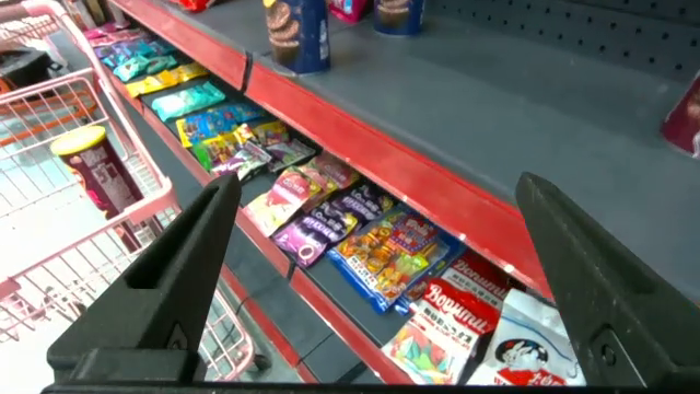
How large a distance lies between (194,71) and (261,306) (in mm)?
864

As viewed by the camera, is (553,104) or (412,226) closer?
(553,104)

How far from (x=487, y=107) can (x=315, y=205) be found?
531 mm

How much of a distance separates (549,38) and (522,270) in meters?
0.353

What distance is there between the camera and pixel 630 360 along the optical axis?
73mm

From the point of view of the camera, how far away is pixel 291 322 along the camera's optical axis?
3.419 ft

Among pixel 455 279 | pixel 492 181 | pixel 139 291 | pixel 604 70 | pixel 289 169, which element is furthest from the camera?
pixel 289 169

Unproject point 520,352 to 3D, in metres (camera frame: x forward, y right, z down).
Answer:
(0.538, 0.255, 0.234)

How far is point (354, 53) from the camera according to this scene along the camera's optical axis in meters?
0.421

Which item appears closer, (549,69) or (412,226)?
(549,69)

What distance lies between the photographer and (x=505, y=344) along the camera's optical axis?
1.798ft

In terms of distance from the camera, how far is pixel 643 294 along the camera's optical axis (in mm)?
77

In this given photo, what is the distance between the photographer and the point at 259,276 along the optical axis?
1.149 m

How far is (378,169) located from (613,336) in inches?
9.10

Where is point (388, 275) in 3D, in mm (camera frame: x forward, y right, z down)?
(643, 70, 140)

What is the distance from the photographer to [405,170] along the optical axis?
28.4cm

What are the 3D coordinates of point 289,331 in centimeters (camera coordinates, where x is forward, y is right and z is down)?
(102.5, -17.2, 38.2)

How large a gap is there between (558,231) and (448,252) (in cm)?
60.6

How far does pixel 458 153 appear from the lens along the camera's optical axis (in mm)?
278

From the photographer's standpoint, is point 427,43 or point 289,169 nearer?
point 427,43

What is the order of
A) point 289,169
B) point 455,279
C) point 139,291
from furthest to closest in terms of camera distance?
point 289,169, point 455,279, point 139,291

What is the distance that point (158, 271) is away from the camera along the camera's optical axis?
86mm

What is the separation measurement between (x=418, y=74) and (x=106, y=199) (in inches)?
18.25
